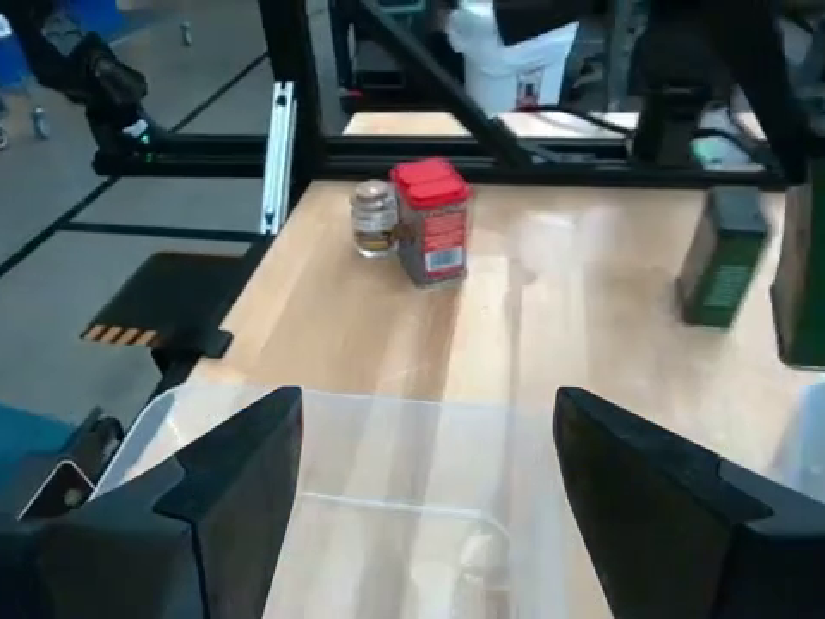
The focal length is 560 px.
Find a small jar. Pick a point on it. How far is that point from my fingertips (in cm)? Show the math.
Where the fingertips would meet: at (430, 406), depth: about 10.9 cm
Small jar: at (375, 215), depth: about 46.9 cm
Ahead = object depth - fingertip depth = 46.9 - 10.9 = 36.0 cm
Right of the fingertips: about -1.2 cm
Down from the fingertips: about -9.9 cm
Distance = sqrt(ahead^2 + right^2 + down^2) = sqrt(36.0^2 + (-1.2)^2 + (-9.9)^2) = 37.4 cm
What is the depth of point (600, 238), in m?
0.488
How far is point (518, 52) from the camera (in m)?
2.117
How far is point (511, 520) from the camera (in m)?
0.299
